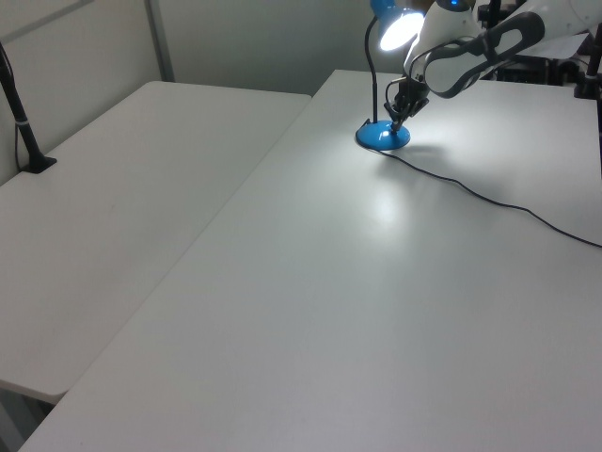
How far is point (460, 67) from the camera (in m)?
1.115
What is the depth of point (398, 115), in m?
1.423
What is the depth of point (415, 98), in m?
1.342
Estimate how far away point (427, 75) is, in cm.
116.3
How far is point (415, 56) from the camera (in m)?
1.265
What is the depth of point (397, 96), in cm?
136.8
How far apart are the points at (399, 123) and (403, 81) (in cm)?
13.4
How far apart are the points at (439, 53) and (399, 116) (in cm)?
28.8
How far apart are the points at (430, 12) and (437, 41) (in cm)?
6.1
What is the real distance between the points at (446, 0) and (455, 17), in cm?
5.2
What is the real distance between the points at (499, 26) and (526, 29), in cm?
5.1
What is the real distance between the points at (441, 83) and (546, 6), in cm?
23.1
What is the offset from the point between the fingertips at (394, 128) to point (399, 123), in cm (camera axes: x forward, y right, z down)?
-2.9, 0.7, -0.7
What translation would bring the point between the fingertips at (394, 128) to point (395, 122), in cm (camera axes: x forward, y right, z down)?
-3.1, -0.3, -0.9
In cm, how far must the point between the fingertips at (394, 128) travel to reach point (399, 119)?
5.1
